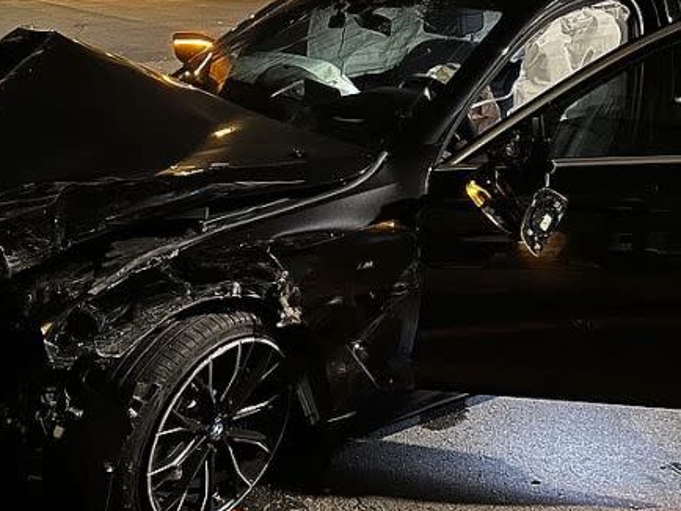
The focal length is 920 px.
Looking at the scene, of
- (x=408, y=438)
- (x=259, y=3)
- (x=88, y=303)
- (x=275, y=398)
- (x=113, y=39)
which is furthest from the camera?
(x=259, y=3)

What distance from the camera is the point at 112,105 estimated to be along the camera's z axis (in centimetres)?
323

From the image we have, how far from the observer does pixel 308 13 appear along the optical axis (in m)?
4.21

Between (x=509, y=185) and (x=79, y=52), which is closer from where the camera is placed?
(x=509, y=185)

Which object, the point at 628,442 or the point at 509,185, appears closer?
the point at 509,185

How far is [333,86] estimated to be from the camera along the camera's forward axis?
366 cm

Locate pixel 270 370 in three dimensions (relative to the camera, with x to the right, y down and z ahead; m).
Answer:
(-0.22, 0.36, 2.90)

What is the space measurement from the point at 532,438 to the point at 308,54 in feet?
6.12

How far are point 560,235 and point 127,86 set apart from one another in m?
1.64

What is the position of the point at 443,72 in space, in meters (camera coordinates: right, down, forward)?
(0.38, -0.69, 3.46)

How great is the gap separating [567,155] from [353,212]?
718 millimetres

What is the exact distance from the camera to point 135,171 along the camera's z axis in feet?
9.34

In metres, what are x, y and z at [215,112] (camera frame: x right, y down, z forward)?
(-0.46, -0.52, 3.31)

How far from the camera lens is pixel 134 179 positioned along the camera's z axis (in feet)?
9.17

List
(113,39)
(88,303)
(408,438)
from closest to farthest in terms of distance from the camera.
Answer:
1. (88,303)
2. (408,438)
3. (113,39)

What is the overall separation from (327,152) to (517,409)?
148 cm

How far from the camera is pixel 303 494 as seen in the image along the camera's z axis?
10.4ft

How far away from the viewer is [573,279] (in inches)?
116

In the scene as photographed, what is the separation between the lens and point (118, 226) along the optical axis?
2.61 metres

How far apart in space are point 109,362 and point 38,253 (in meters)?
0.39

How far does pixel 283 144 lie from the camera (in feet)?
10.1

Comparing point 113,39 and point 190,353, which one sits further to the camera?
point 113,39

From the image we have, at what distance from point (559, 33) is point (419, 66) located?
2.99 ft
